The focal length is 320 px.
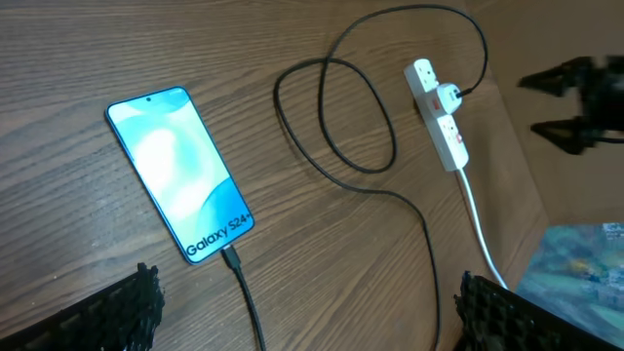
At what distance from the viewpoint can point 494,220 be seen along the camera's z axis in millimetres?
661

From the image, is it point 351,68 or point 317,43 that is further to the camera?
point 351,68

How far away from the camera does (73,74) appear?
262 millimetres

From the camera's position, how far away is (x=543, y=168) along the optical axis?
0.816 meters

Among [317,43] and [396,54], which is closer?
[317,43]

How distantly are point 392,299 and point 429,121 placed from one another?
0.312m

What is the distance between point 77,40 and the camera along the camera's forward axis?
0.882 ft

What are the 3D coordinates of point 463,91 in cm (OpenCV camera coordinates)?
(32.5, -18.4, 68.0)

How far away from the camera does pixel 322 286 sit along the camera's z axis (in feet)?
1.214

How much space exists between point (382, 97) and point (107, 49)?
1.226ft

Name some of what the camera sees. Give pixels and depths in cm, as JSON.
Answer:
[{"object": "black connector", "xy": [231, 257], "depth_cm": 30.6}]

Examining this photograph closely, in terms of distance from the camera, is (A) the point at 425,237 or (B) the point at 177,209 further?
(A) the point at 425,237

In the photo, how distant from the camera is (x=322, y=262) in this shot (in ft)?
1.235

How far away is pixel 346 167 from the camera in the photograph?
430mm

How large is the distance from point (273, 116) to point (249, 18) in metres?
0.125

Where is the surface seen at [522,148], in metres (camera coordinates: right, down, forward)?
(0.555, -0.073, 0.833)

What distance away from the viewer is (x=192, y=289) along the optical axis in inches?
11.23

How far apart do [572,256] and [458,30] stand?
684mm
